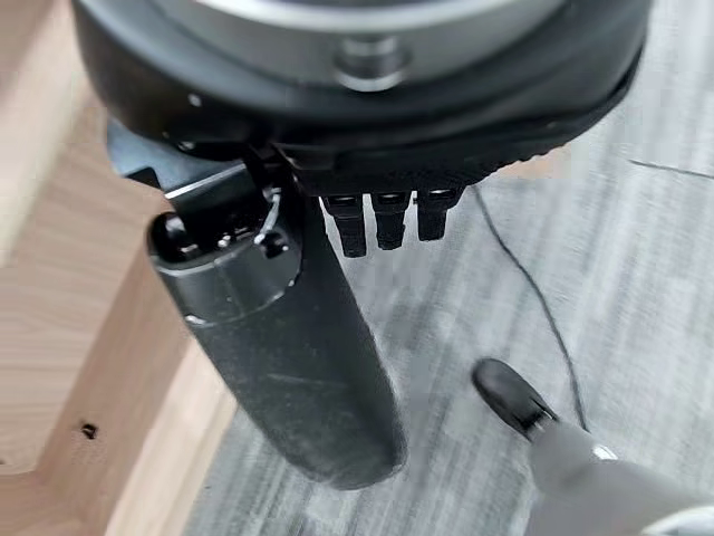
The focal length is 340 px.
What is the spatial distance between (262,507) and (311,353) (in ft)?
2.187

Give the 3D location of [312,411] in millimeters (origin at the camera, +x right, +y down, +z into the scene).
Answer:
(-10, 32, 82)

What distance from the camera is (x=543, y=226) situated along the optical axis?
0.595m

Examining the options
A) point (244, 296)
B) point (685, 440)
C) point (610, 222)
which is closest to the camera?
point (244, 296)

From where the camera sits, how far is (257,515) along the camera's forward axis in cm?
59.4

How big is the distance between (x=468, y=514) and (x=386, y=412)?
56.5 cm

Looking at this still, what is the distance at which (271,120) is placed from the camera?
50mm

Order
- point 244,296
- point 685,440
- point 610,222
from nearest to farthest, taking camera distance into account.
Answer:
point 244,296 < point 685,440 < point 610,222

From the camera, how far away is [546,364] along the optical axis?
1.793 feet

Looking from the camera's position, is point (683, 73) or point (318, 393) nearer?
point (318, 393)

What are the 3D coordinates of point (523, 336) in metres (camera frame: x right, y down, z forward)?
(0.280, 0.097, 0.564)

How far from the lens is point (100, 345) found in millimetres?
668

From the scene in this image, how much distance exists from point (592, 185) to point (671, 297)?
21.7 centimetres

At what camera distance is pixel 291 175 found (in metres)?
0.069

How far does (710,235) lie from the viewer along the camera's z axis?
0.526 metres

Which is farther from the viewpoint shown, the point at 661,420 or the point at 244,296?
the point at 661,420

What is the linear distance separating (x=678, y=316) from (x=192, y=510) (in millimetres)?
884

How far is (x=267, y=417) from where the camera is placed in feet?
0.266

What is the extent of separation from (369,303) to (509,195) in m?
0.323

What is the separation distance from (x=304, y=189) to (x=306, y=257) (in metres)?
0.014

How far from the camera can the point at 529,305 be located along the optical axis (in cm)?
57.3

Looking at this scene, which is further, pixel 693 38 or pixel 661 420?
pixel 693 38

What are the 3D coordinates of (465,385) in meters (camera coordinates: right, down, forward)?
(0.186, 0.182, 0.570)
